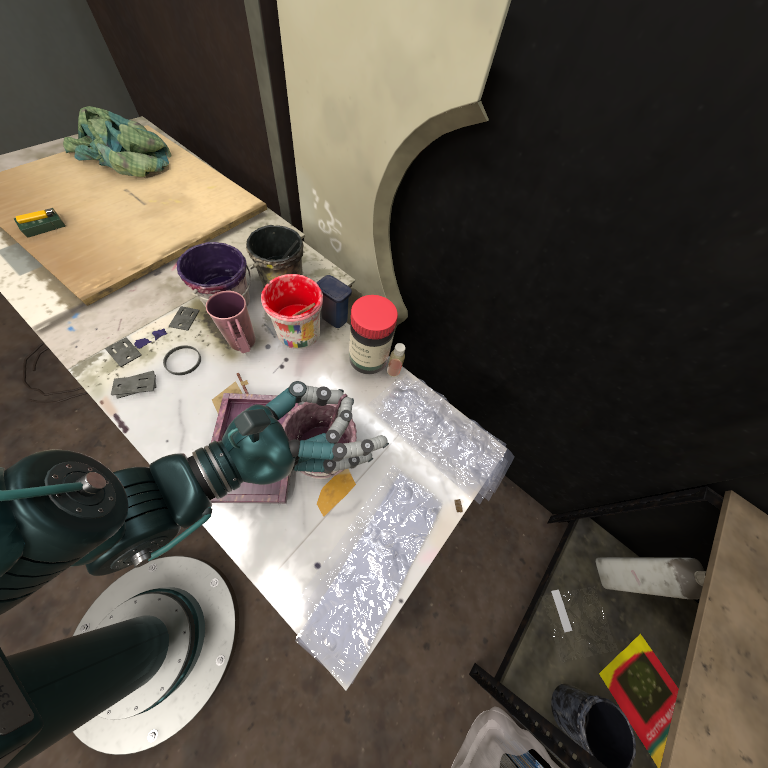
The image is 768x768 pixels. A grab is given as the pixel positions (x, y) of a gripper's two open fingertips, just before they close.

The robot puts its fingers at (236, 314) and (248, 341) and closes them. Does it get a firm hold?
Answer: Yes

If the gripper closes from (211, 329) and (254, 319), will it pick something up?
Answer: Yes

